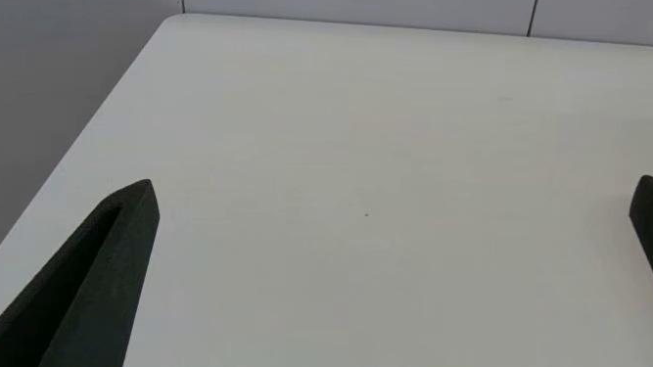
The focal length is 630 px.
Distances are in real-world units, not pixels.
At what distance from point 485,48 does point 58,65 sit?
19.31 inches

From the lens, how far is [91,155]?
0.482m

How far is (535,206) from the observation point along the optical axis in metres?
0.465

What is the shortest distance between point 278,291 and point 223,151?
0.500ft

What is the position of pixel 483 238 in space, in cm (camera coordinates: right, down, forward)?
(10.9, 3.9, 43.4)

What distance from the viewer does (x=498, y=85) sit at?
23.95 inches

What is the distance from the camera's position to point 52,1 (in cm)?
71.5

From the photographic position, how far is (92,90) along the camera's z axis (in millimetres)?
781

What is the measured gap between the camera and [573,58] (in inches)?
26.42

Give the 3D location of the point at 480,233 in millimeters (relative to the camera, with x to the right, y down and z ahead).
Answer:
(108, 35, 437)

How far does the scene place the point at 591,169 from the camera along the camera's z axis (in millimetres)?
508

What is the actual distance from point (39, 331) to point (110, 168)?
15.91 inches

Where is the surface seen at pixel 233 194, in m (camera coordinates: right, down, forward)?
(-0.066, 0.008, 0.456)

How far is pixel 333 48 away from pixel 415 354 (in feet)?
1.253

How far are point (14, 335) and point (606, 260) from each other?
0.414m

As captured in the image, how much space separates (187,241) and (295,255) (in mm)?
71

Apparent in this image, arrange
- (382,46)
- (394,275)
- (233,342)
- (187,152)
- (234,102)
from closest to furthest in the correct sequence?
(233,342)
(394,275)
(187,152)
(234,102)
(382,46)

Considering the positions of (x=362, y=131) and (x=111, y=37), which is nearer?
(x=362, y=131)

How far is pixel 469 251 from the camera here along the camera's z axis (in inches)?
16.61

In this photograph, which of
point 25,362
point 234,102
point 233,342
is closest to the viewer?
point 25,362

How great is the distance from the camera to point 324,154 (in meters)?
0.501

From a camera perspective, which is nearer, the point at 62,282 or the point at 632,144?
the point at 62,282

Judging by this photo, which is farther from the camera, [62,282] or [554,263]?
[554,263]
